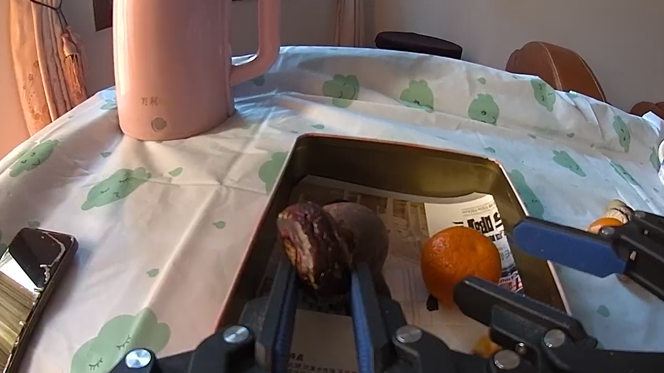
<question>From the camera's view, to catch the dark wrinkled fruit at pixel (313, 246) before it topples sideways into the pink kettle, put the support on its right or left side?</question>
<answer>Left.</answer>
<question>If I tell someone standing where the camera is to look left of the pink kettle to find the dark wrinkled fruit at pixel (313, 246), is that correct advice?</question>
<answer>No.</answer>
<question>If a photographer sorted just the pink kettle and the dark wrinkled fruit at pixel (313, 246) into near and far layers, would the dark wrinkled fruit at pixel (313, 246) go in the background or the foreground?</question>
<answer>The foreground.</answer>
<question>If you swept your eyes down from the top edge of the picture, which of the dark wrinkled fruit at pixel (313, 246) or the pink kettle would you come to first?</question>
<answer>The pink kettle.</answer>
